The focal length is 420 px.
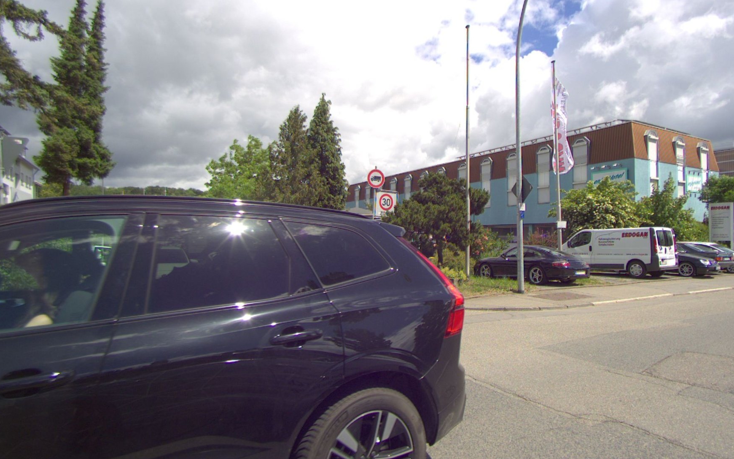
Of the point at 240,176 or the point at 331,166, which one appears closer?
the point at 331,166

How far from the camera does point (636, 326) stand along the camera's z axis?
284 inches

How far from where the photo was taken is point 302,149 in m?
30.3

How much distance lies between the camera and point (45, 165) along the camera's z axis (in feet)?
57.2

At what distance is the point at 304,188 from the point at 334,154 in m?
4.45

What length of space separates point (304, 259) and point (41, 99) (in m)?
12.3

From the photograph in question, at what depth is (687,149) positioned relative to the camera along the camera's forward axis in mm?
38619

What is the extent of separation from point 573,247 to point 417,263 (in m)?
18.4

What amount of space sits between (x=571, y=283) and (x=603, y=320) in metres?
5.82

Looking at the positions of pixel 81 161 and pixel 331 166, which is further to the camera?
pixel 331 166

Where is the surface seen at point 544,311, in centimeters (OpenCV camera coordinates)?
(380, 170, 884)

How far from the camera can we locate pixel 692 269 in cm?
1704

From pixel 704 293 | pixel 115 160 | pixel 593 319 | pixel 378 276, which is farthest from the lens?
pixel 115 160

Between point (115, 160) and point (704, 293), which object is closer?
point (704, 293)

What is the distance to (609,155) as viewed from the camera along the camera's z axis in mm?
34551

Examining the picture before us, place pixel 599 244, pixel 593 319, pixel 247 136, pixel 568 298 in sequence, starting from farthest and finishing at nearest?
pixel 247 136
pixel 599 244
pixel 568 298
pixel 593 319

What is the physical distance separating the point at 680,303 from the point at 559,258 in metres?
3.84

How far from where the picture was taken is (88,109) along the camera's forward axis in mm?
12533

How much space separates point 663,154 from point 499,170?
1462cm

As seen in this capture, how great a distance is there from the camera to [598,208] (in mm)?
24556

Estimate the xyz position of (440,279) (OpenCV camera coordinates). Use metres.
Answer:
(0.45, 0.29, 2.51)

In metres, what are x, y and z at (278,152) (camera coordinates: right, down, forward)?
(-6.28, -5.27, 29.50)

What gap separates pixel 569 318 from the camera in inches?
316
